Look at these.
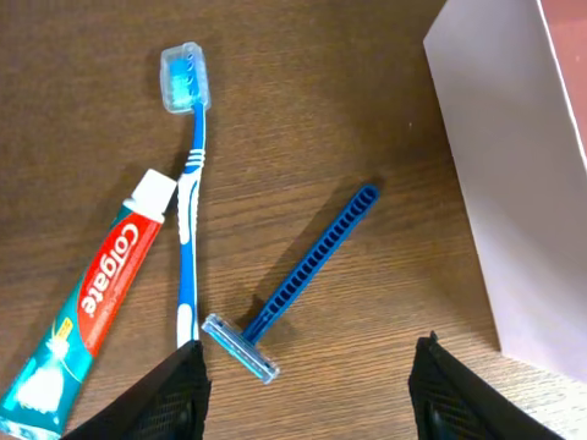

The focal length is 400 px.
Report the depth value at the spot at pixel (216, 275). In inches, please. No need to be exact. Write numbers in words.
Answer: nine inches
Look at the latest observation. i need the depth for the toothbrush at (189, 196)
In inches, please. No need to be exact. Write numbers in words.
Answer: eight inches
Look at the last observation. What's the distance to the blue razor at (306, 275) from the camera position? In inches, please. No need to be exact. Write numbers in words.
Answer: eight inches
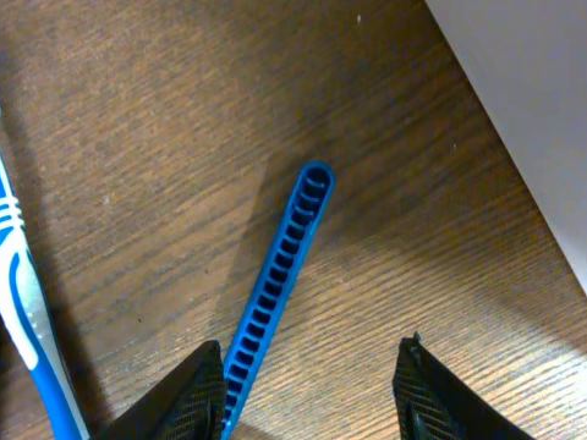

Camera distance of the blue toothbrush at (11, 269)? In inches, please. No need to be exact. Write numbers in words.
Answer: five inches
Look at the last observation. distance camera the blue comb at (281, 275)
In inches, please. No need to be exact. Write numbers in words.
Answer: five inches
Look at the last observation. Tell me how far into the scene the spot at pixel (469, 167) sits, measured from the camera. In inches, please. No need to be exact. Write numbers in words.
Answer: five inches
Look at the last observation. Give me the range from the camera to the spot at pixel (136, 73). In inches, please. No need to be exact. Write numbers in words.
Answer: five inches
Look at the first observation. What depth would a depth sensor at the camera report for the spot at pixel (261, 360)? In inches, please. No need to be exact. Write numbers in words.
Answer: eight inches
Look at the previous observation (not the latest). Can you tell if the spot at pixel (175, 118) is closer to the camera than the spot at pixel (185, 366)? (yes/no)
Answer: no
